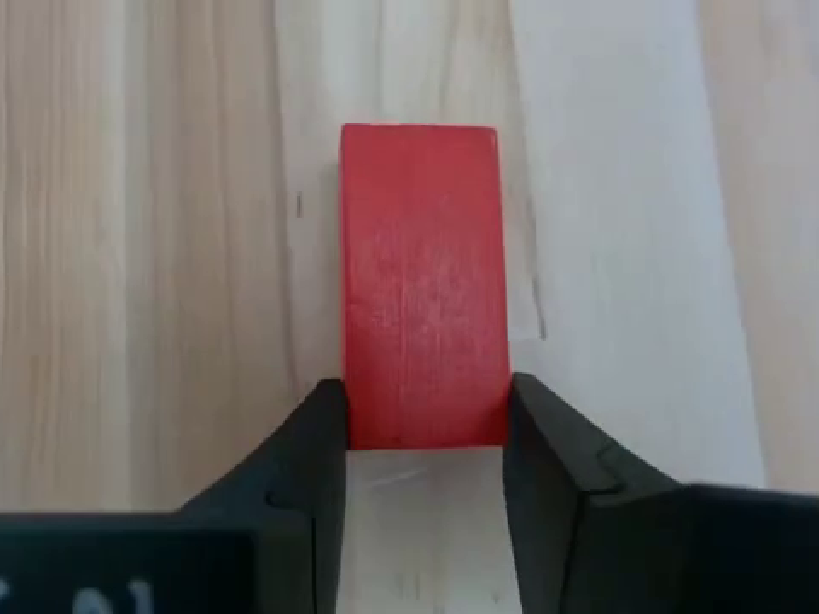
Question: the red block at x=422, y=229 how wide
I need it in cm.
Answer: It's about 3.0 centimeters across.

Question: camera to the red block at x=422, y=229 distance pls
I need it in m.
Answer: Its depth is about 0.104 meters.

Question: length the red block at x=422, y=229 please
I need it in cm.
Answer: It's 6.0 centimeters long.

